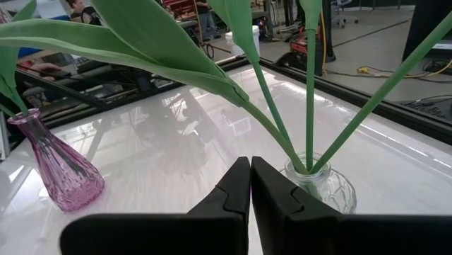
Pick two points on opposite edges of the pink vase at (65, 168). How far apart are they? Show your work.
True size ≈ 14.8 cm
Edge pixels: (32, 109), (85, 204)
Apparent size = √((85 − 32)² + (204 − 109)²) = 109 px
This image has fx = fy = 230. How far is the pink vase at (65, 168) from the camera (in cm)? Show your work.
Depth = focal length × true size / apparent size = 230 × 14.8 / 109 = 31.2 cm
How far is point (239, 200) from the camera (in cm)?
6.4
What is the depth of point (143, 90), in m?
0.71
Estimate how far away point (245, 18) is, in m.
0.14
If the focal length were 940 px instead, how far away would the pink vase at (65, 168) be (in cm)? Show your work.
Depth = focal length × true size / apparent size = 940 × 14.8 / 109 = 127.6 cm
